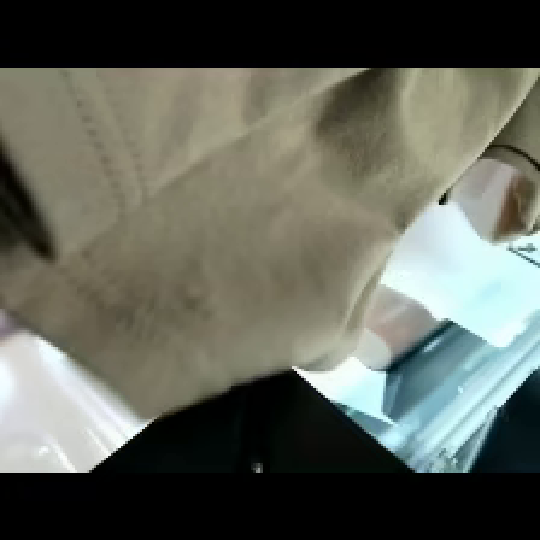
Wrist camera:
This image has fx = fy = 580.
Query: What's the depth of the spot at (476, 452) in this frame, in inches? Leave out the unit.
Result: 23.0
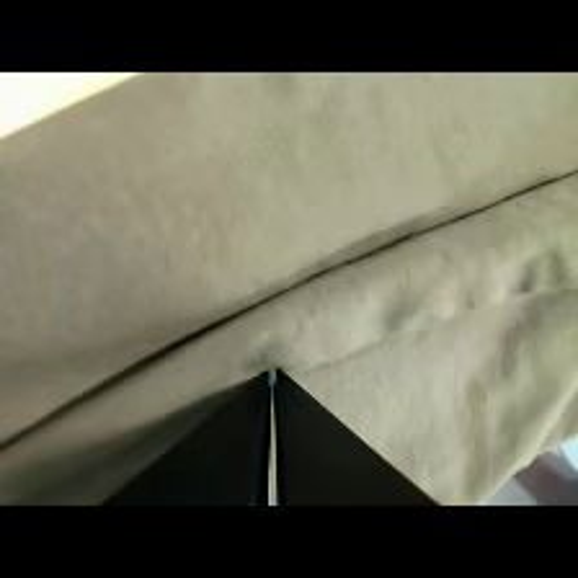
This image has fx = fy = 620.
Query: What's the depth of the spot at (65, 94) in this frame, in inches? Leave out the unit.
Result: 4.7
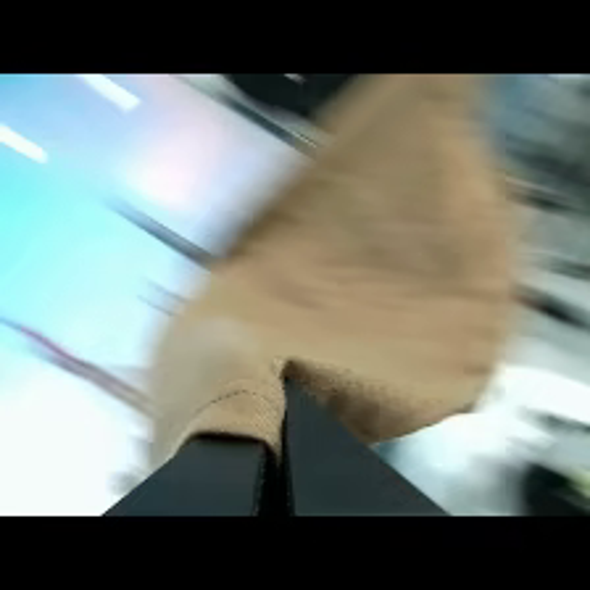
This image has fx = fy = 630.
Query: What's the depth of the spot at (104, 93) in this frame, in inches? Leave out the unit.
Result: 45.5
